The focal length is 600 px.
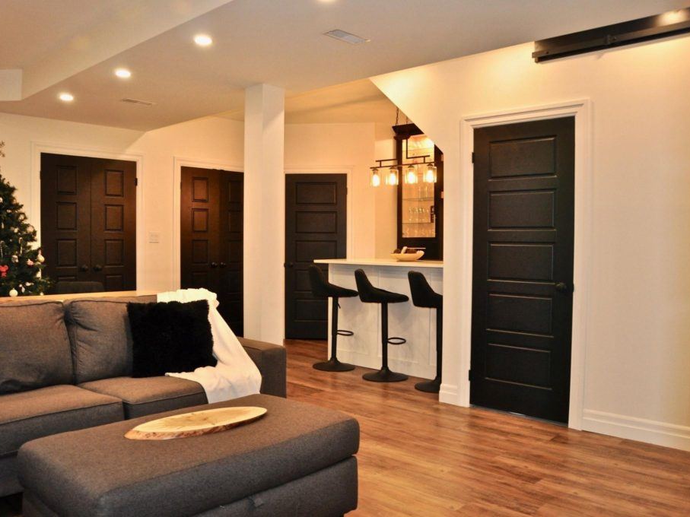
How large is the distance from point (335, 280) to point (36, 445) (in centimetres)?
420

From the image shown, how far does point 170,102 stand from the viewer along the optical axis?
17.9ft

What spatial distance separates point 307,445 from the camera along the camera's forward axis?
2.40 meters

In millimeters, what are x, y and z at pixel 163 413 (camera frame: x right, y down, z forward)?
(-816, 698, 2674)

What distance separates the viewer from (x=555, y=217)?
13.7ft

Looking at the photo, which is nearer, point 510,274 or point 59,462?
point 59,462

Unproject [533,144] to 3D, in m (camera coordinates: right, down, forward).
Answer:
(1.33, -0.80, 4.28)

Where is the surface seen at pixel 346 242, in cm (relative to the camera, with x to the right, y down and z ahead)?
(2, -21, 779)

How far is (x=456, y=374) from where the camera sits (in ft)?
15.3

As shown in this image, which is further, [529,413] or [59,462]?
[529,413]

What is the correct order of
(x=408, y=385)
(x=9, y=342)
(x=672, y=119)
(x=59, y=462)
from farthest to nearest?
(x=408, y=385), (x=672, y=119), (x=9, y=342), (x=59, y=462)

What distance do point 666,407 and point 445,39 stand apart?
2652 mm

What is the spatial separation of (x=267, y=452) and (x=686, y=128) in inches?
123

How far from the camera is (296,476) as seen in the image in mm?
2363

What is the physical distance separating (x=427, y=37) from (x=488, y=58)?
3.08ft

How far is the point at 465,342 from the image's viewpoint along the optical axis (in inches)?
182

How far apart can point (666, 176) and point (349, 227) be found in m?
4.48

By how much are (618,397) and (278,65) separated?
322 cm

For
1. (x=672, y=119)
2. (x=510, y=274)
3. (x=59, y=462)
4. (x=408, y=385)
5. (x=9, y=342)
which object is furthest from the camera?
(x=408, y=385)

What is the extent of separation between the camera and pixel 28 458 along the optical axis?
7.15 ft

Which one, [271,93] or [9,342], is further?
[271,93]

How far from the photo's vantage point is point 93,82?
15.9ft

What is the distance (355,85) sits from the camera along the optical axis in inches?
244
